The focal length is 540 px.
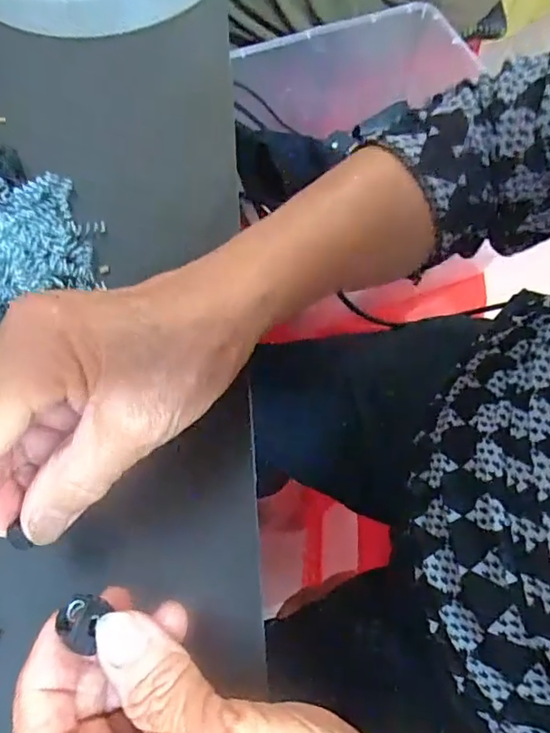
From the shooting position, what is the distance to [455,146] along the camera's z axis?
0.272m

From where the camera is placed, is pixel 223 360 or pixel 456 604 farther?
pixel 456 604

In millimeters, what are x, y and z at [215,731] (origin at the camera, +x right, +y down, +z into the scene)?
(-17, 101, 145)

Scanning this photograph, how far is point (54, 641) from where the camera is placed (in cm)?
16.5

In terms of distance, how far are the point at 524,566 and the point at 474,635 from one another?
0.052m

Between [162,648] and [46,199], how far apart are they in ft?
0.837

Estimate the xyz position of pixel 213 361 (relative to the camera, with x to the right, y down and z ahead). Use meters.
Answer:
(-0.022, -0.001, 0.188)

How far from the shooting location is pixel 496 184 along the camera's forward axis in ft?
0.915

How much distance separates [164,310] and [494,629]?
223mm

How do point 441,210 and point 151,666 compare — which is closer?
point 151,666

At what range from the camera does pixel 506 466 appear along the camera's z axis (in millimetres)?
274

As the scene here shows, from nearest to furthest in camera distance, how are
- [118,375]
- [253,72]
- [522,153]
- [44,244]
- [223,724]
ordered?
1. [223,724]
2. [118,375]
3. [522,153]
4. [44,244]
5. [253,72]

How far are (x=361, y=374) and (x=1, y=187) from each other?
0.278 m

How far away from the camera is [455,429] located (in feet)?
1.026

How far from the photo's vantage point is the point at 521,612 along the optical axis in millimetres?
257

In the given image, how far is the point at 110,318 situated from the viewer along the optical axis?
0.175m

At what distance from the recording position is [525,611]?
254mm

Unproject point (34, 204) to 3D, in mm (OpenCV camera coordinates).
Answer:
(-139, -93, 312)

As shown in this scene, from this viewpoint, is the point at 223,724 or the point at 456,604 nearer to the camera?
the point at 223,724

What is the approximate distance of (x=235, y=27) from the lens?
33.41 inches

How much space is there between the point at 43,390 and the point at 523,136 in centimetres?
23.7

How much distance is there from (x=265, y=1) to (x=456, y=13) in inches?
10.77

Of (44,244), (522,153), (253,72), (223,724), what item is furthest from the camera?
(253,72)
